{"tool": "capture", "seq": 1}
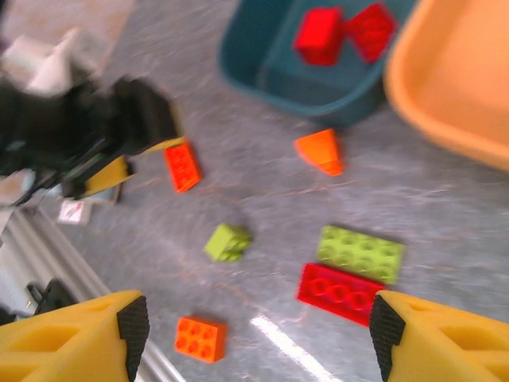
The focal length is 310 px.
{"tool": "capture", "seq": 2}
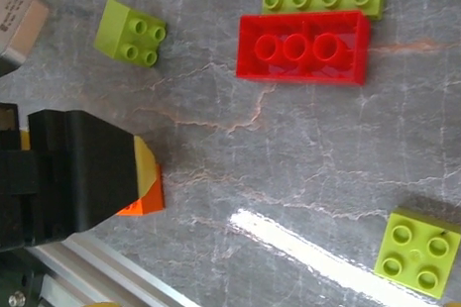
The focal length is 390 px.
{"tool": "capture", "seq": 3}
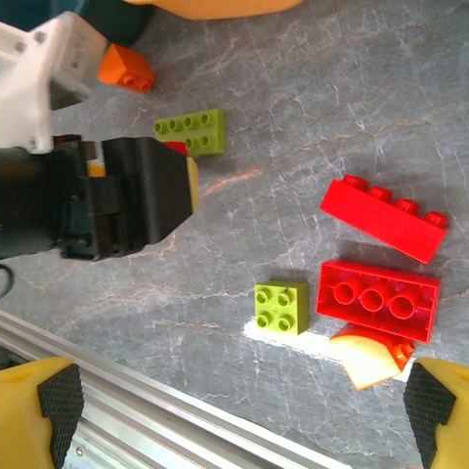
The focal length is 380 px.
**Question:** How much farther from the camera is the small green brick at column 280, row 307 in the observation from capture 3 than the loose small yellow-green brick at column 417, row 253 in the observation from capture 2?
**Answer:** 7.3 cm

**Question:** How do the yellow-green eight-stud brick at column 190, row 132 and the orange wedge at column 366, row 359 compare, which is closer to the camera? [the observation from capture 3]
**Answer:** the orange wedge

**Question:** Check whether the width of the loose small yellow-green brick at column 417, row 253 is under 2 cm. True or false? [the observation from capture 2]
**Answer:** false

